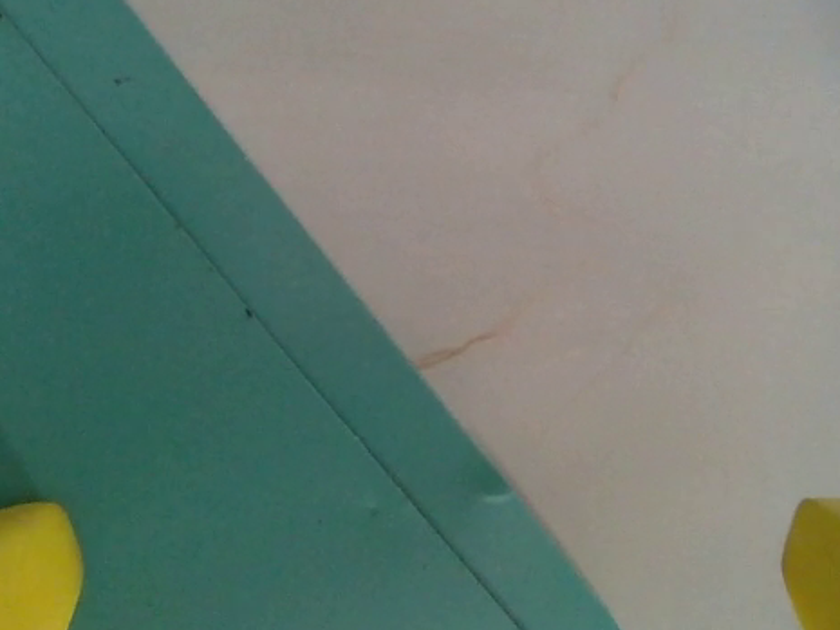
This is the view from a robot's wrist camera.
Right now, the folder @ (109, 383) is 4.7 centimetres from the gripper tips.
